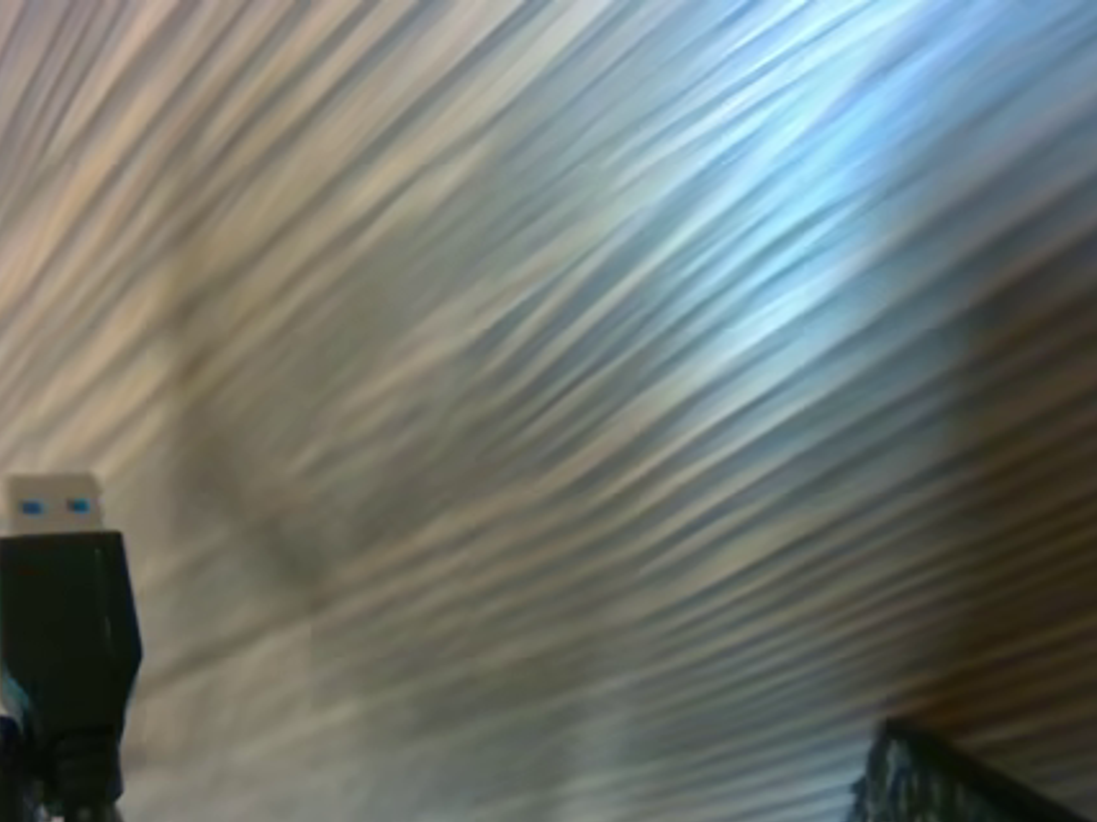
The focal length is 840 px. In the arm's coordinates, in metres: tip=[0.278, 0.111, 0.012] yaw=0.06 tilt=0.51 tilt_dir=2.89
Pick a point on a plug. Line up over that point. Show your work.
Plug: at (68, 615)
Where the gripper would land: (556, 660)
Error right in the image ≈ -0.047 m
Error up in the image ≈ 0.014 m
Image right, in the arm's axes = (cos(yaw), sin(yaw)) = (cos(0.06), sin(0.06)) = (0.998, 0.060)
Image up, in the arm's axes = (-sin(yaw), cos(yaw)) = (-0.060, 0.998)
Move = error right × image right + error up × image up = -0.047 × (0.998, 0.060) + 0.014 × (-0.060, 0.998) = (-0.048, 0.011) m
Goal = tip + move = (0.278, 0.111) + (-0.048, 0.011) = (0.230, 0.122) m
Distance to move = √((-0.048)² + 0.011²) = 0.049 m
Lined up before moving (within 0.02 m)? 0.049 ≥ 0.02, so no
